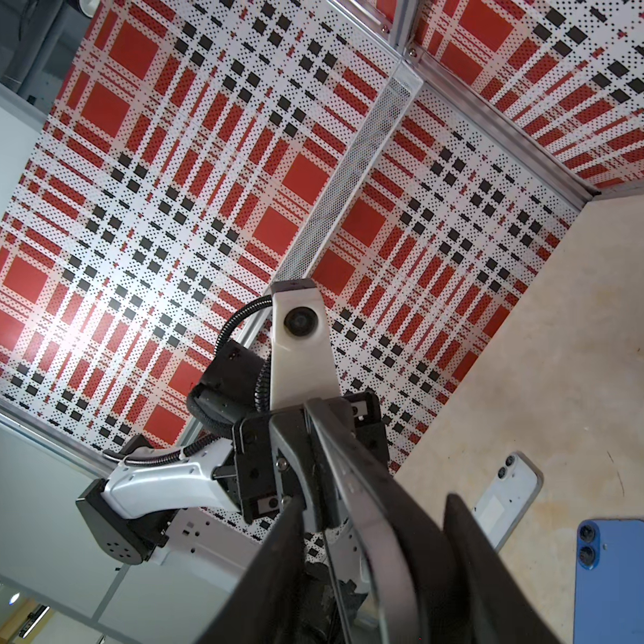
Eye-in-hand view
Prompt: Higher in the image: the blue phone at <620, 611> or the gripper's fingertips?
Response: the gripper's fingertips

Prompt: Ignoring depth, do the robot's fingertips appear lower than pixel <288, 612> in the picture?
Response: no

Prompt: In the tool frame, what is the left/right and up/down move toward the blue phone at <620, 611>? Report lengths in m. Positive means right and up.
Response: [0.203, -0.239]

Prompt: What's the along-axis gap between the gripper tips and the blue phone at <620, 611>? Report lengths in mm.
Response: 93

